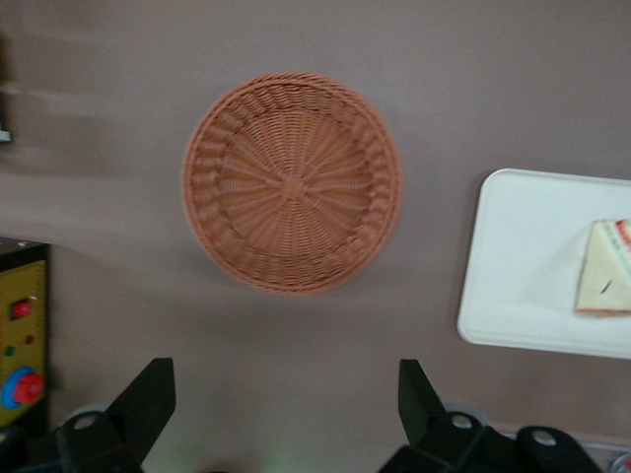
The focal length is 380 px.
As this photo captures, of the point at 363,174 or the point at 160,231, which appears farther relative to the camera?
the point at 160,231

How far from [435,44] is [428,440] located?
0.55 m

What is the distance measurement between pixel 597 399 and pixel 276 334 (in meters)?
0.52

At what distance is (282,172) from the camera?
1.789 feet

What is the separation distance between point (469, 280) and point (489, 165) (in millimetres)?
172

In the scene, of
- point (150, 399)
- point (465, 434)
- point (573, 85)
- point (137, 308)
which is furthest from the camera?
point (137, 308)

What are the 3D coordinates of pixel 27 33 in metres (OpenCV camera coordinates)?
(-0.407, -0.291, 0.535)

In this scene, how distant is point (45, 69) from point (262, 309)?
1.531 feet

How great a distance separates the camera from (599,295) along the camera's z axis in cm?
57.5

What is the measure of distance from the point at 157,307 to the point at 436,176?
0.47 meters

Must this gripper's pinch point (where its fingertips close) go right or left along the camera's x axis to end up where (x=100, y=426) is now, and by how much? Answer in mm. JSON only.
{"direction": "left", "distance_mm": 47}

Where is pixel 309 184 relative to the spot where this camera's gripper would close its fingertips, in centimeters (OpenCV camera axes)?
(-0.1, -13.4, 38.3)

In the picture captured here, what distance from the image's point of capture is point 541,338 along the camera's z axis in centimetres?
58.9

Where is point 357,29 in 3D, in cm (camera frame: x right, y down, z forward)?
(5.4, -29.1, 52.1)

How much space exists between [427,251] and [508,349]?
20.6 cm

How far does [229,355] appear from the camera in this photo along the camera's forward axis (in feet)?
2.01

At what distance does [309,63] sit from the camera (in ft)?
1.74

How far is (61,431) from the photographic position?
0.10 meters

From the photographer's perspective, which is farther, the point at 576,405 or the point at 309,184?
the point at 576,405

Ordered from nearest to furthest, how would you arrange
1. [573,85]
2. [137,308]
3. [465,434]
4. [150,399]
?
[465,434], [150,399], [573,85], [137,308]

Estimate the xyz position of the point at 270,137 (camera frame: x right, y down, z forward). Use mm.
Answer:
(-67, -147, 538)

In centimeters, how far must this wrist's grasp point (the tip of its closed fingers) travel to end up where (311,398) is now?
50.1

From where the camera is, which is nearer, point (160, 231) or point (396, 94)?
point (396, 94)

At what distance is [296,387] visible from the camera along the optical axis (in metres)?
0.62

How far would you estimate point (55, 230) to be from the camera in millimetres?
584

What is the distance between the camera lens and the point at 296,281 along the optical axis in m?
0.54

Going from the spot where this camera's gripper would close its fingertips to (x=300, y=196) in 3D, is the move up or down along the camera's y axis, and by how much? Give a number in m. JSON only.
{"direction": "up", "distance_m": 0.117}
